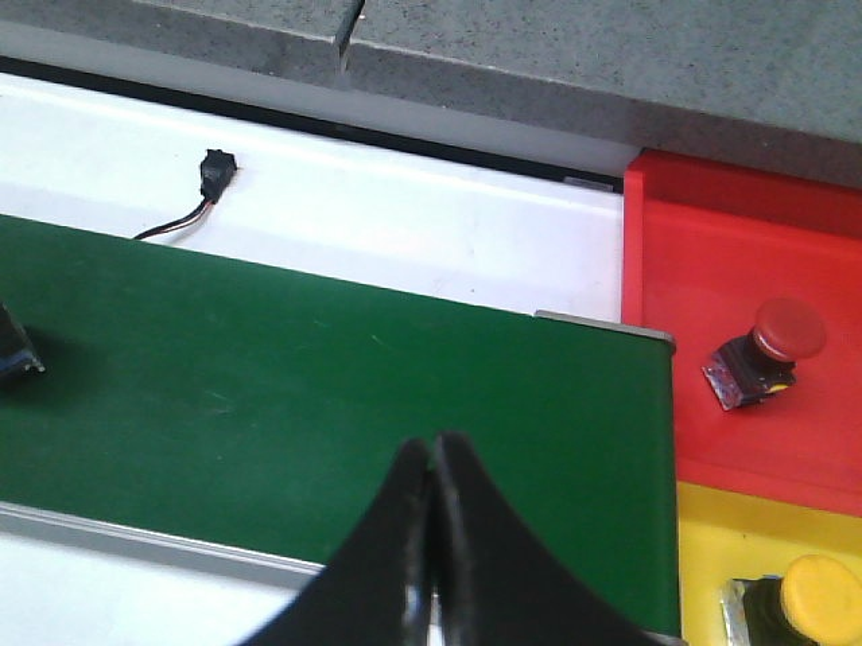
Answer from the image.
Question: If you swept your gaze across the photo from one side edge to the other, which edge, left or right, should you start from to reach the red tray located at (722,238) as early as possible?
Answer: right

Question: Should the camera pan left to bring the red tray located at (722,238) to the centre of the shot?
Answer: no

